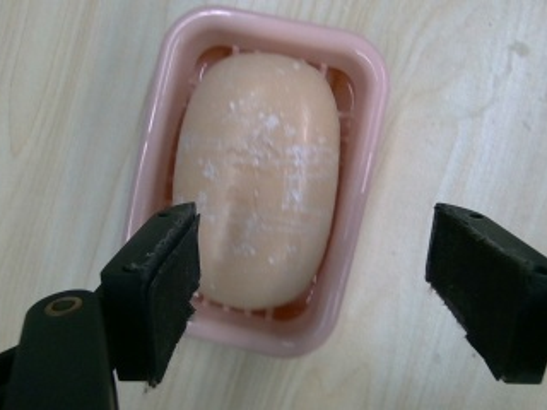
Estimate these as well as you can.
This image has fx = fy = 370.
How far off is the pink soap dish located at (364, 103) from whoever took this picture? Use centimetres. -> Its depth is about 13.3 cm.
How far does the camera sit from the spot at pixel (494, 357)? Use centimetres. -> 7.2 cm.
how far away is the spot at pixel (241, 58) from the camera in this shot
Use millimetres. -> 128 mm, roughly.
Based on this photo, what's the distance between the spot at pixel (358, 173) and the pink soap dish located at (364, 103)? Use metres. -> About 0.025 m.
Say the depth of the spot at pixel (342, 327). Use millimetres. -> Looks like 167 mm.
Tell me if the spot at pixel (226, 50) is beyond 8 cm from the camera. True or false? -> True
